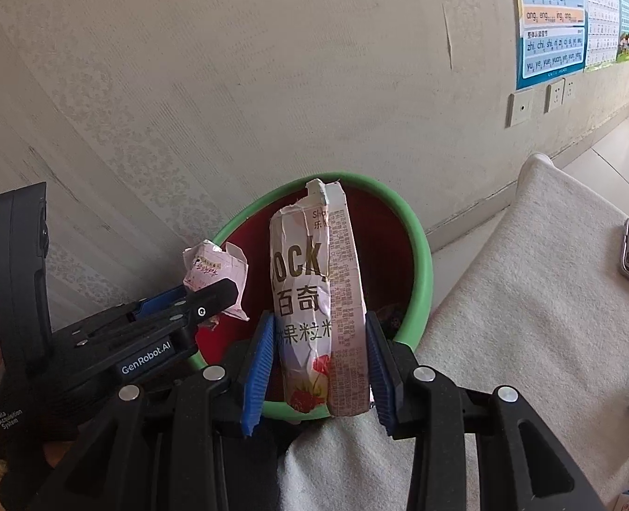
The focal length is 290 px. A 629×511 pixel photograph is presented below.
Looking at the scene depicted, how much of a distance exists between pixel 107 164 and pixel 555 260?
20.60 inches

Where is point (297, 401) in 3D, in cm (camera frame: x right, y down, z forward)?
(-0.7, 5.8, 10.4)

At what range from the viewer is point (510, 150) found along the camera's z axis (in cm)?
55.0

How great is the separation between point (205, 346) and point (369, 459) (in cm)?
18.3

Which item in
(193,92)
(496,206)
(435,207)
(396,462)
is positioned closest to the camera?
(396,462)

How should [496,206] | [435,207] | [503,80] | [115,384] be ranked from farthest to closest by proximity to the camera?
[496,206] > [435,207] > [503,80] > [115,384]

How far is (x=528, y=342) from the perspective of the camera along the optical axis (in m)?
0.18

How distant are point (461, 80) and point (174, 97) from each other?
44.2 centimetres

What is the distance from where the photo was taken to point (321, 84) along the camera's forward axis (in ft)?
1.07

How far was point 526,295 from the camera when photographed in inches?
7.73

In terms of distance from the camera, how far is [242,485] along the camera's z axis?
157mm

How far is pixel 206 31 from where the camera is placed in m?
0.23

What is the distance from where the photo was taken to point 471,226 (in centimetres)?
71.2

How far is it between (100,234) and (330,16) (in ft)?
1.48

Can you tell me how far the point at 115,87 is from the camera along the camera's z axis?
228 mm

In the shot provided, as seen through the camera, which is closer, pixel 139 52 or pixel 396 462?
pixel 396 462

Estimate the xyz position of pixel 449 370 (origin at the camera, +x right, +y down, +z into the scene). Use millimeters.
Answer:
(105, 90, 193)

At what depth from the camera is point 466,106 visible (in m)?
0.42

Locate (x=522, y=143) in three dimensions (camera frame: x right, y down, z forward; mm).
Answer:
(533, -285, 549)

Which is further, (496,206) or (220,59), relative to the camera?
(496,206)

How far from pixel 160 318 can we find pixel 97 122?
29.9 centimetres

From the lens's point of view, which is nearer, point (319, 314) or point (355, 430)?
point (319, 314)

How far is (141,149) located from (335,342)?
1.133 ft
